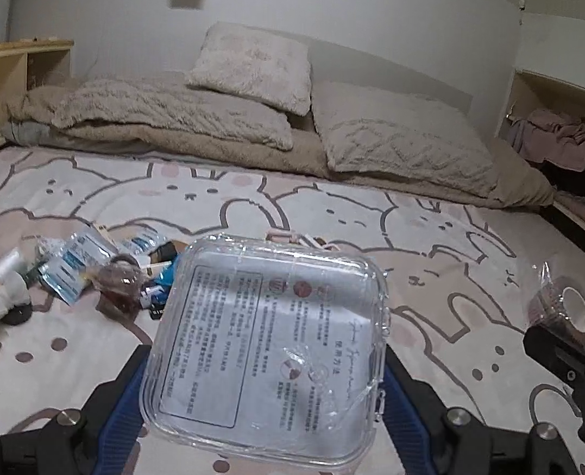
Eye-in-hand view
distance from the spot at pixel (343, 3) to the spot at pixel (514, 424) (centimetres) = 135.6
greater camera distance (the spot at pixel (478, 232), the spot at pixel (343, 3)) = spot at pixel (343, 3)
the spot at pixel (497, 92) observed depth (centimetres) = 131.8
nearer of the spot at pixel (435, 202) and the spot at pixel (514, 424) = spot at pixel (514, 424)
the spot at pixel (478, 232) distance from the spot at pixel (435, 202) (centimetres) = 16.1
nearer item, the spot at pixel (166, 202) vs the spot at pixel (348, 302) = spot at pixel (348, 302)
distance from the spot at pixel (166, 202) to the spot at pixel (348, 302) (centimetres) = 57.3
